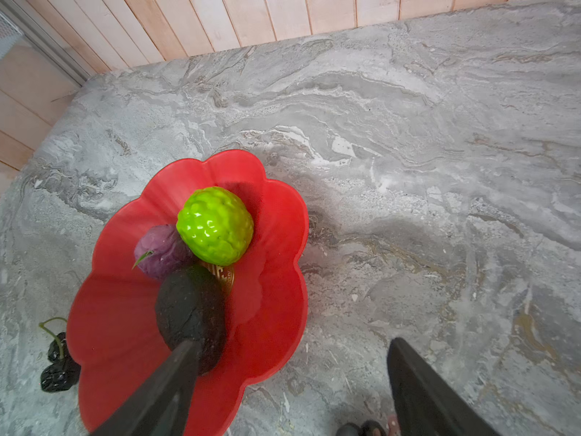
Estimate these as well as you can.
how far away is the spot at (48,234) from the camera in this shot 39.6 cm
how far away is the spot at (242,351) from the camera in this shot 21.3 cm
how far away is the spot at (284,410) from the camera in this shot 20.1 cm
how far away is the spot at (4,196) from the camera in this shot 49.5 cm
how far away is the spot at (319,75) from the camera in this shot 35.2 cm
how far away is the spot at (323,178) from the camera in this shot 28.0 cm
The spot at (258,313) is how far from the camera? 23.5 cm
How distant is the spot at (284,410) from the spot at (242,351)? 5.5 cm
